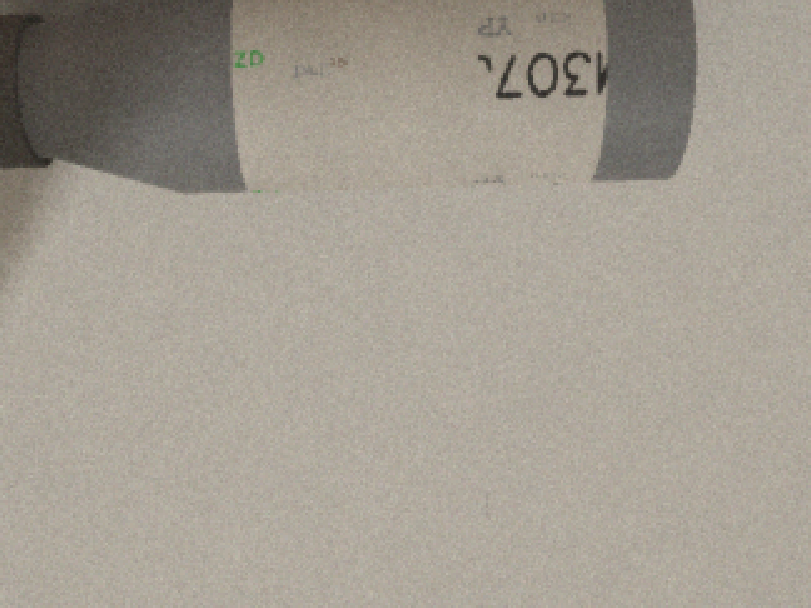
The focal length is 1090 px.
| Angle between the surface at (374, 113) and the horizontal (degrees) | 24 deg |
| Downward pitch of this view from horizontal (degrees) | 38 deg |
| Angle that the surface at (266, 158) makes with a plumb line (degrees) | 89 deg |
